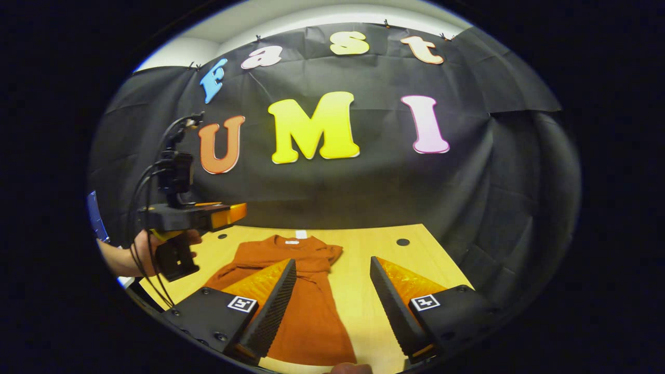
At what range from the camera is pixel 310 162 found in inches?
25.85

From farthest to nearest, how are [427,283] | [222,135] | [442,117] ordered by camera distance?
[222,135] → [442,117] → [427,283]

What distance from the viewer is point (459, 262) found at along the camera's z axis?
2.294 feet

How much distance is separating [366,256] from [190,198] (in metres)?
1.051

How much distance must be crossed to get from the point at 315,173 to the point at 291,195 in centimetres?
15.1

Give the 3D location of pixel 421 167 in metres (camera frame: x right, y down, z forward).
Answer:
(0.372, -0.117, 0.629)

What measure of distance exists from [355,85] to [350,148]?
0.338 meters

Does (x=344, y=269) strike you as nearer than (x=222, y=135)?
Yes

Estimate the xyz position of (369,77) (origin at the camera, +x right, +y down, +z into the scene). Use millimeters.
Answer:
(162, -585, 574)

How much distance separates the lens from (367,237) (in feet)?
2.161

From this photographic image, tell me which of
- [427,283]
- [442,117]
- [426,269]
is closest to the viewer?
[427,283]

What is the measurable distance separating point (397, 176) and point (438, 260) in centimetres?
40.6

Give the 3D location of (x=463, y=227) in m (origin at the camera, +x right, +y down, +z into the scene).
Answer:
(0.703, 0.223, 0.678)

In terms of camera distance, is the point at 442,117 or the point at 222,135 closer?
the point at 442,117

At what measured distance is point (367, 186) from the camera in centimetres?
66.9

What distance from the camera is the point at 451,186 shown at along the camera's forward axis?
2.101ft

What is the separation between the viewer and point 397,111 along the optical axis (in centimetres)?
59.1

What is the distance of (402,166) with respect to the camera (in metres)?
0.634

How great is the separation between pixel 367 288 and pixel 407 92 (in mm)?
861

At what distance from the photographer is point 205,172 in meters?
0.699

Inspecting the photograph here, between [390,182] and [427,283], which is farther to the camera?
[390,182]

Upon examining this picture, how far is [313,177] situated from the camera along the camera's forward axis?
2.198 ft

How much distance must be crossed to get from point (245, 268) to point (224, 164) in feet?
1.836
